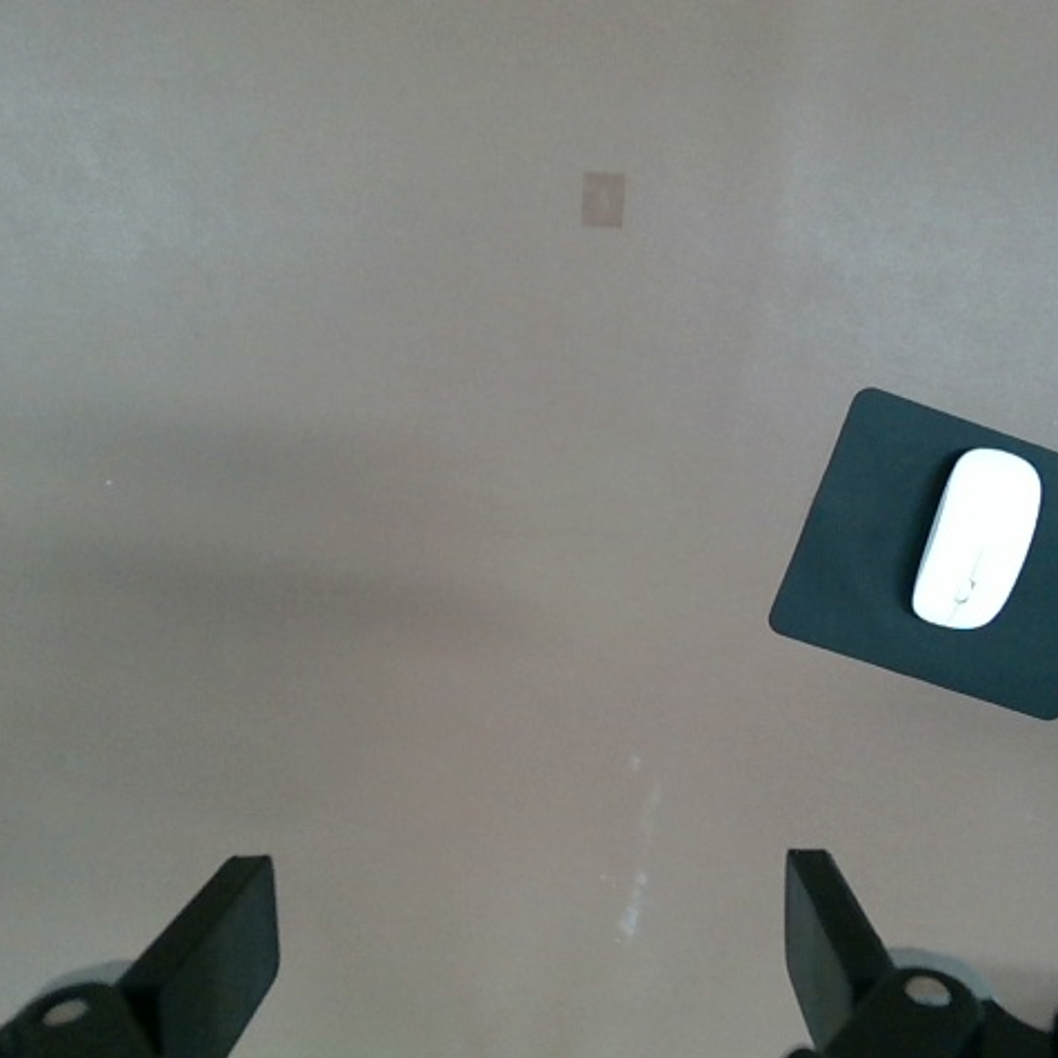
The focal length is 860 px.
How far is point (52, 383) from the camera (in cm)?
51.6
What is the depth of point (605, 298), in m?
0.504
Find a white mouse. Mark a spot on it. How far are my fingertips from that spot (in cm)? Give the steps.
Where the fingertips would meet: at (535, 868), depth ~ 16.4 cm
White mouse: at (985, 523), depth ~ 51.4 cm
Ahead = object depth - fingertip depth = 51.4 - 16.4 = 35.0 cm
Right of the fingertips ~ 24.8 cm
Down from the fingertips ~ -7.4 cm
Straight-line distance = sqrt(ahead**2 + right**2 + down**2) = sqrt(35.0**2 + 24.8**2 + (-7.4)**2) = 43.5 cm
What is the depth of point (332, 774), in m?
0.571
